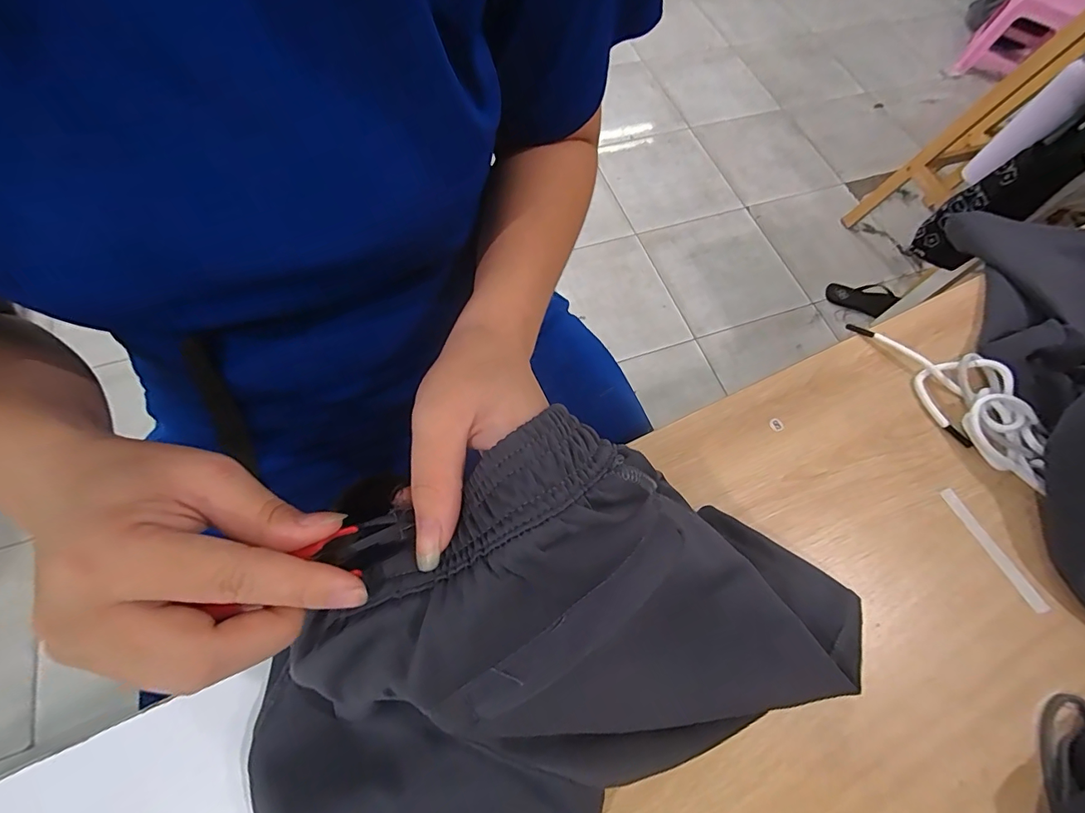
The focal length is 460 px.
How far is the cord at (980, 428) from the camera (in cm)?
39.4
